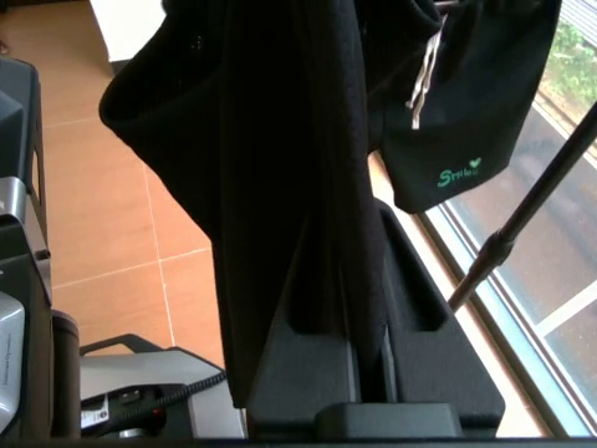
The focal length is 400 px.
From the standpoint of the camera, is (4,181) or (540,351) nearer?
(4,181)

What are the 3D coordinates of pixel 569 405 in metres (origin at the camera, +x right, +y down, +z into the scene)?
(0.786, 0.526, 1.106)

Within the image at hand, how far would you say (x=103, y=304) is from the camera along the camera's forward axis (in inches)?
49.45

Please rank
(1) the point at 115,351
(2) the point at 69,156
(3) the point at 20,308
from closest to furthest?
(3) the point at 20,308
(1) the point at 115,351
(2) the point at 69,156

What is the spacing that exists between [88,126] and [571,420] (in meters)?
1.99

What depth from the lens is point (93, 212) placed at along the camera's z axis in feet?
4.74

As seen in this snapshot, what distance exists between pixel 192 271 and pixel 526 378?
1.09 meters

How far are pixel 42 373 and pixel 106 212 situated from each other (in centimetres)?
119.1

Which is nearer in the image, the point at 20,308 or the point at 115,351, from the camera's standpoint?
the point at 20,308

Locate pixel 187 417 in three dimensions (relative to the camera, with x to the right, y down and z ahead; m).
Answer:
(-0.238, 0.418, 0.871)

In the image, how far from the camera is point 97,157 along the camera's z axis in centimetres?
159.3

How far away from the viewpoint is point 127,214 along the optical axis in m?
1.45

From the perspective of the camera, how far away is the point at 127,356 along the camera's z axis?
94.5 cm

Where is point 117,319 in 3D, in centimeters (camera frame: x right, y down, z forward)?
(-54.3, 28.8, 123.3)

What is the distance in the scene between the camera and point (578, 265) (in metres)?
1.10

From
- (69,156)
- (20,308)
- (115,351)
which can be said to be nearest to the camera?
(20,308)

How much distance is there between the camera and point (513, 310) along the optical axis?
126.7cm

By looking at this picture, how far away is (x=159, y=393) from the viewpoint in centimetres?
89.7

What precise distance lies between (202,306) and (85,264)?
1.370ft

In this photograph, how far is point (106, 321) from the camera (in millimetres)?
1227

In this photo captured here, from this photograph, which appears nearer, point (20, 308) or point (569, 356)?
point (20, 308)

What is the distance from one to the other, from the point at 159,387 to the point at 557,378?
111.4cm

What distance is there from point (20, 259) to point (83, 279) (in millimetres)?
1013
